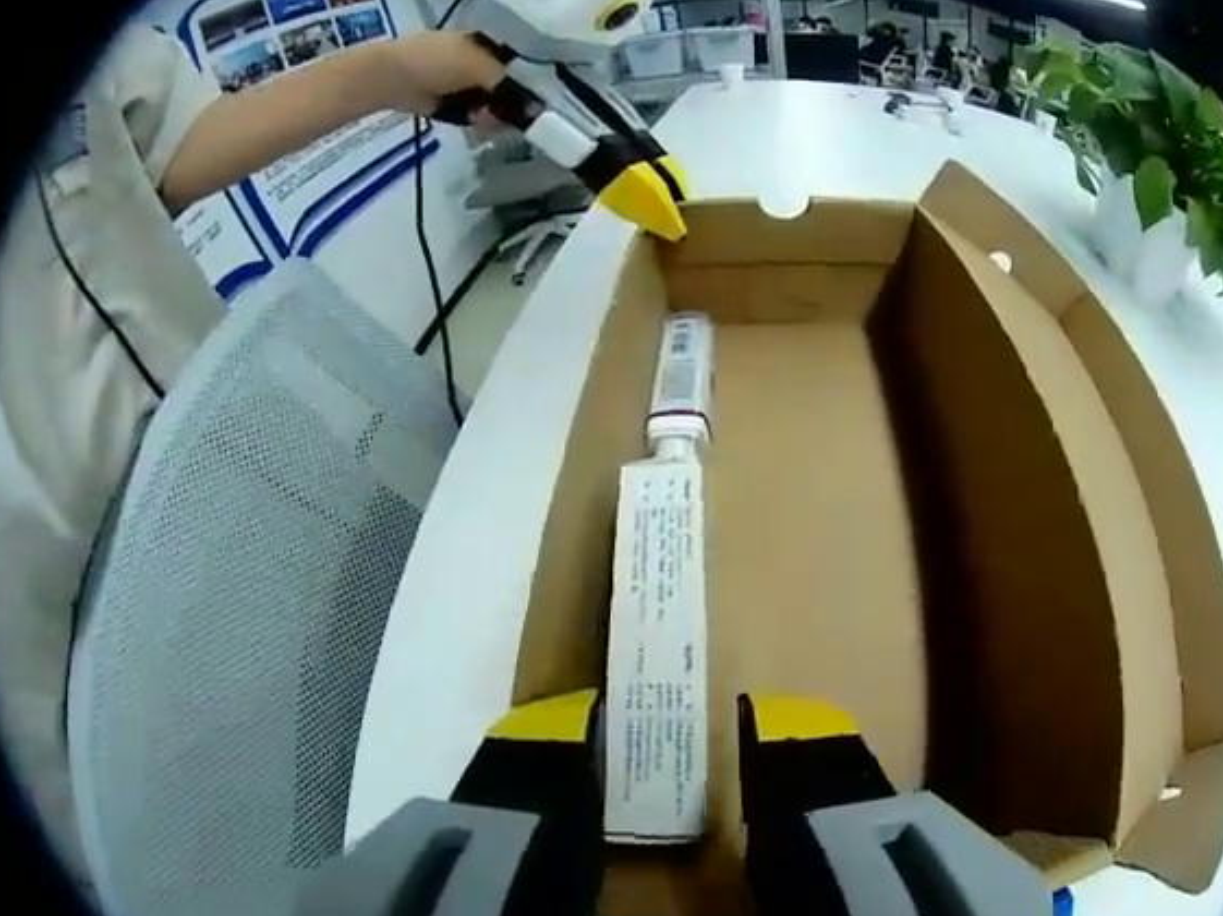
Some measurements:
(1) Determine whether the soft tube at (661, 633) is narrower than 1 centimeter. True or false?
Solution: False.
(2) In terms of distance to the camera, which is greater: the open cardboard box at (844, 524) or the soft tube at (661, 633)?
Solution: open cardboard box
